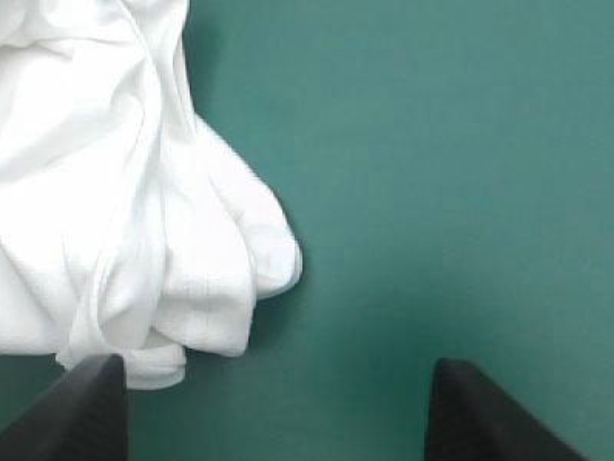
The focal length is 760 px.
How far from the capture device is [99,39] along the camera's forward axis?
0.259 m

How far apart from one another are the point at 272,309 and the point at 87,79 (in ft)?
0.341

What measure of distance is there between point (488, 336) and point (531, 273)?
26 mm

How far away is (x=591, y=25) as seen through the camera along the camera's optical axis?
273 millimetres

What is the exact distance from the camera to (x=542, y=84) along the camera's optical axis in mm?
273

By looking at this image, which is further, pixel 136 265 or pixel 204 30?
pixel 204 30

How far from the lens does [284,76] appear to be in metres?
0.288

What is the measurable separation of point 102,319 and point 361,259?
0.307 ft

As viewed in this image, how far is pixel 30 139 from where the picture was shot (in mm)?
253

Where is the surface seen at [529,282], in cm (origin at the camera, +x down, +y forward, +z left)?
(1.8, 26.5, -7.6)

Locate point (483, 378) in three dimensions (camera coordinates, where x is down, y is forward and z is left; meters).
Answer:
(0.022, 0.113, -0.026)

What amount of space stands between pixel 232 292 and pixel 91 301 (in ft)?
0.148

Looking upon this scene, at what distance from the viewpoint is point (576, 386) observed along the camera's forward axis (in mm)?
259

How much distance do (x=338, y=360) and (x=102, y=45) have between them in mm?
138

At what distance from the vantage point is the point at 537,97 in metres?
0.272

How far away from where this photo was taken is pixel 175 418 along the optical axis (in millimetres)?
278

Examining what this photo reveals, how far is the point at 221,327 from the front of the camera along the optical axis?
0.833 feet

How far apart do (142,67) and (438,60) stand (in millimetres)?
107

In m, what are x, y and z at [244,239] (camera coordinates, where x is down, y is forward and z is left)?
(0.003, 0.260, 0.021)
